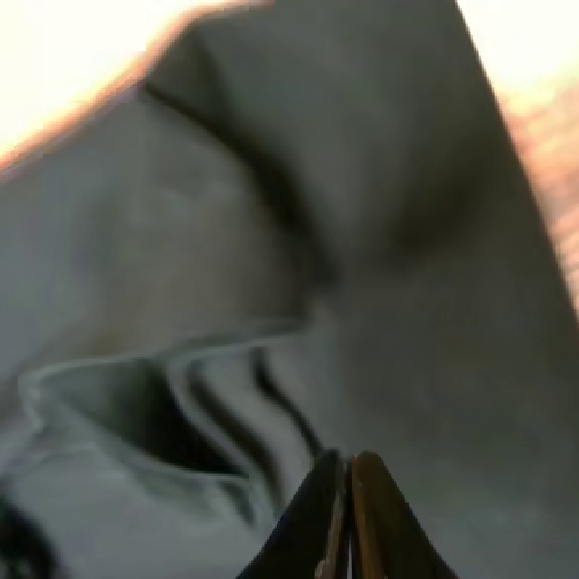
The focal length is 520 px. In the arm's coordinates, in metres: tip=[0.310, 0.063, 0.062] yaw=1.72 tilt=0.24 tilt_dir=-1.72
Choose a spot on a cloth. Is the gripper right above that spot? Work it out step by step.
Cloth: pixel (290, 187)
Going straight down, the gripper lands at: (403, 319)
Gap right in the image ≈ -0.037 m
Gap up in the image ≈ 0.039 m
Image right, in the arm's axes = (cos(yaw), sin(yaw)) = (cos(1.72), sin(1.72)) = (-0.149, 0.989)
Image up, in the arm's axes = (-sin(yaw), cos(yaw)) = (-0.989, -0.149)
Move = gap right × image right + gap up × image up = -0.037 × (-0.149, 0.989) + 0.039 × (-0.989, -0.149) = (-0.033, -0.042) m
Goal = tip + move = (0.310, 0.063) + (-0.033, -0.042) = (0.277, 0.021) m
Distance to move = √((-0.033)² + (-0.042)²) = 0.053 m
Lined up (within 0.02 m)? 0.053 ≥ 0.02, so no
